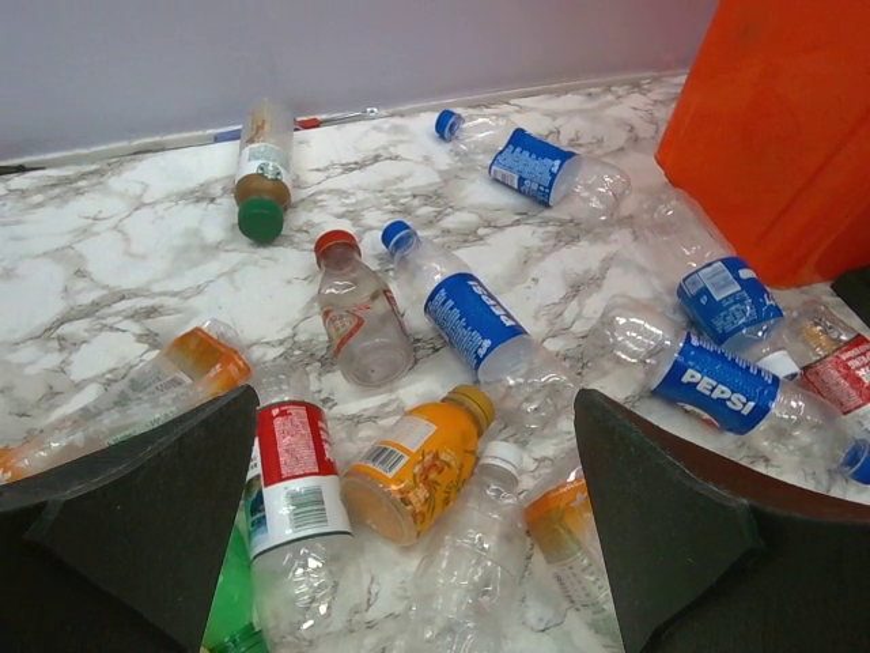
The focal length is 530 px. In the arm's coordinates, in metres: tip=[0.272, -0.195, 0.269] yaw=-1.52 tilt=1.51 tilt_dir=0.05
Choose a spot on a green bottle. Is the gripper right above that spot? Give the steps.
Green bottle: at (231, 633)
Where the gripper would land: (389, 588)
Error right in the picture ≈ -0.089 m
Error up in the picture ≈ -0.032 m
Picture right, in the arm's axes = (cos(yaw), sin(yaw)) = (cos(-1.52), sin(-1.52)) = (0.051, -0.999)
Picture up, in the arm's axes = (-sin(yaw), cos(yaw)) = (0.999, 0.051)
Move = error right · picture right + error up · picture up = -0.089 · (0.051, -0.999) + (-0.032) · (0.999, 0.051) = (-0.037, 0.087) m
Target = tip + move = (0.272, -0.195) + (-0.037, 0.087) = (0.235, -0.108) m
Length of the move = √((-0.037)² + 0.087²) = 0.095 m
Lined up (within 0.02 m)? 0.095 ≥ 0.02, so no
